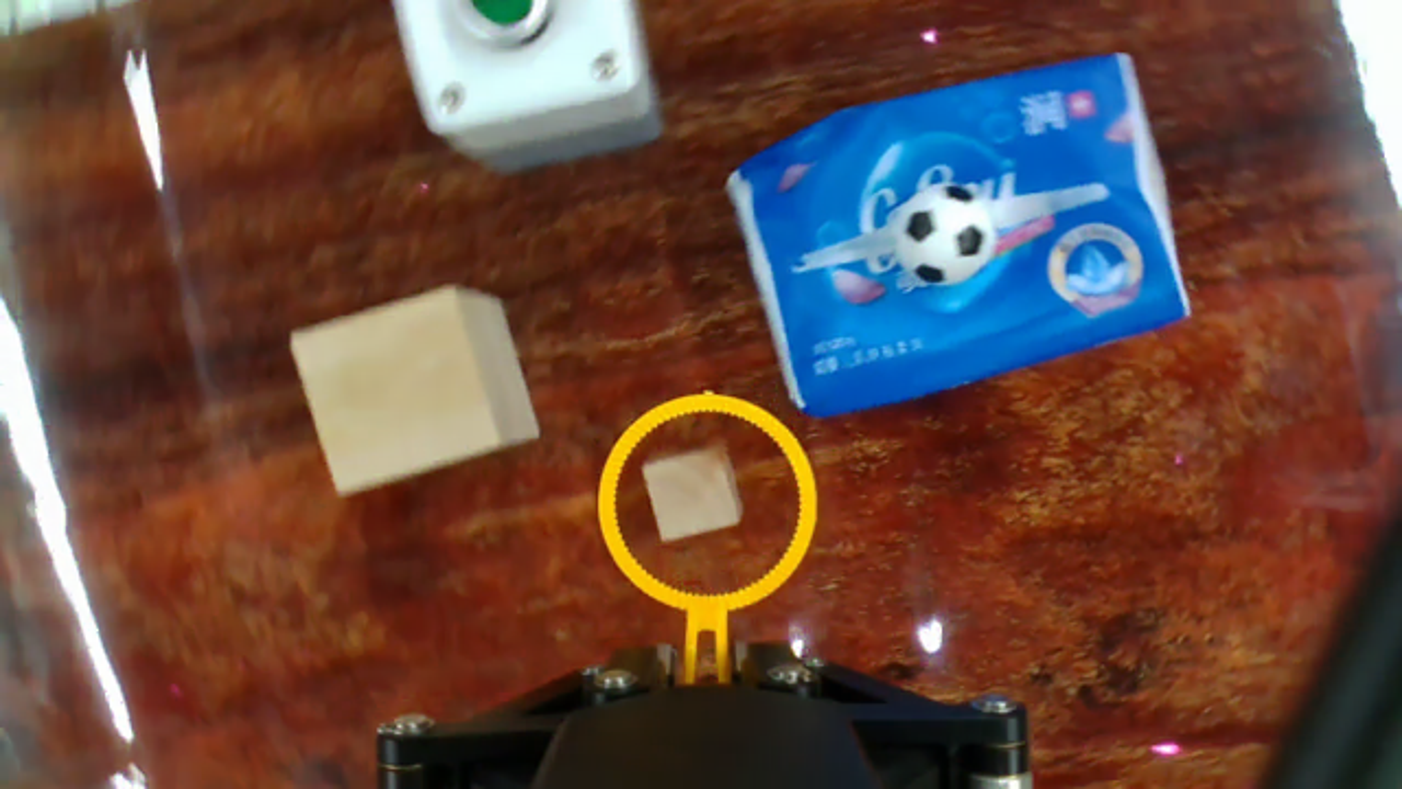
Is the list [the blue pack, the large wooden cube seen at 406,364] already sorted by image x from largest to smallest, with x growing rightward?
yes
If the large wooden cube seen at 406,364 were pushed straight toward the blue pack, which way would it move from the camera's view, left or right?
right
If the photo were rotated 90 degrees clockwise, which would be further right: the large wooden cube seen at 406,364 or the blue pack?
the blue pack
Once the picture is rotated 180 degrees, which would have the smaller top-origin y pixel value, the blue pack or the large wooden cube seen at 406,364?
the large wooden cube
